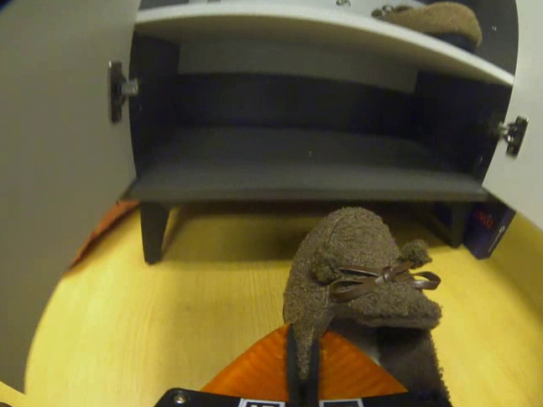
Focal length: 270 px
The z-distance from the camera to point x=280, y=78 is 44.7 centimetres.
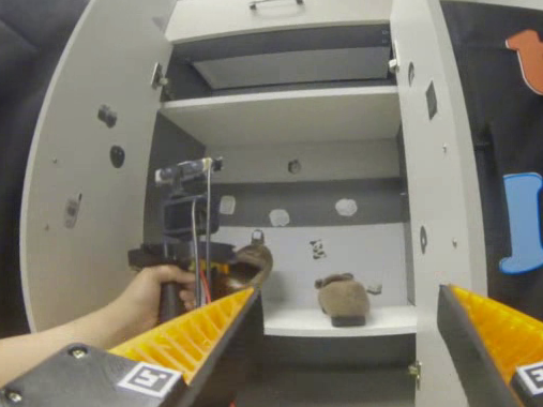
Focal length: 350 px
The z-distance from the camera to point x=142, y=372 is 8.3 centimetres.
